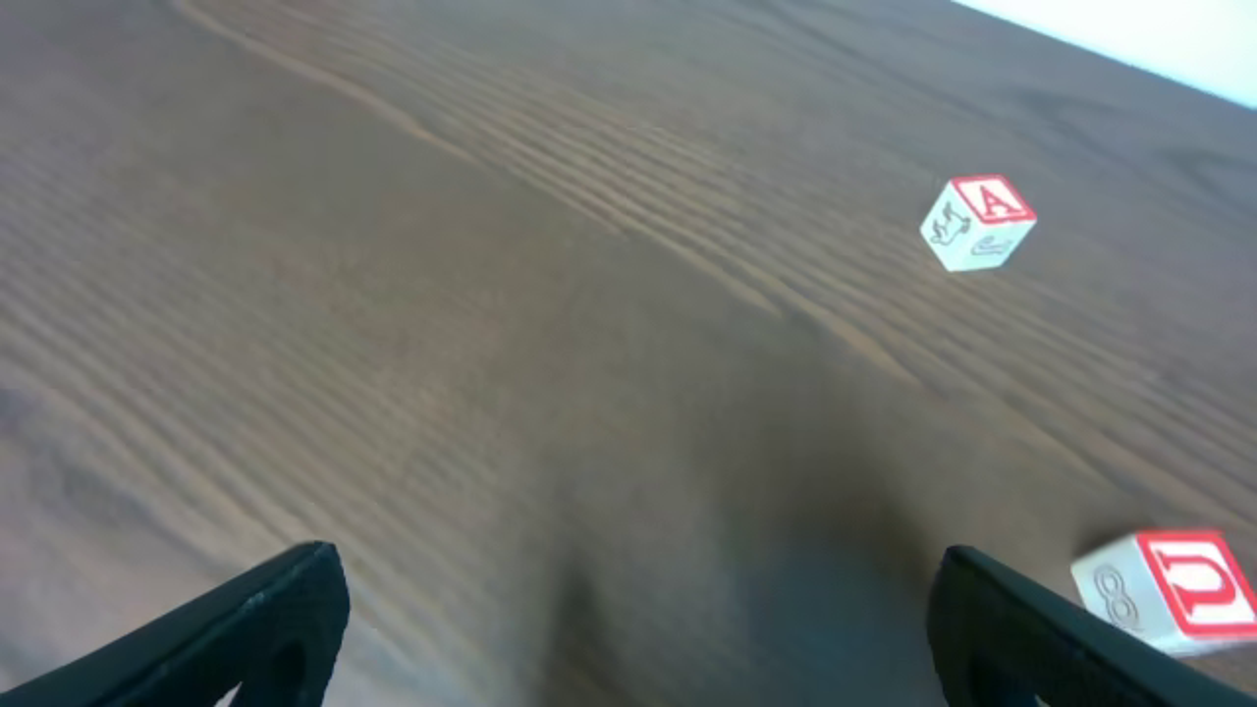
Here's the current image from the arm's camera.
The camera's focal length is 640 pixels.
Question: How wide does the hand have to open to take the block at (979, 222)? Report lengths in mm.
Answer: 44 millimeters

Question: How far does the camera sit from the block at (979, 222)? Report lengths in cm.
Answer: 27.2 centimeters

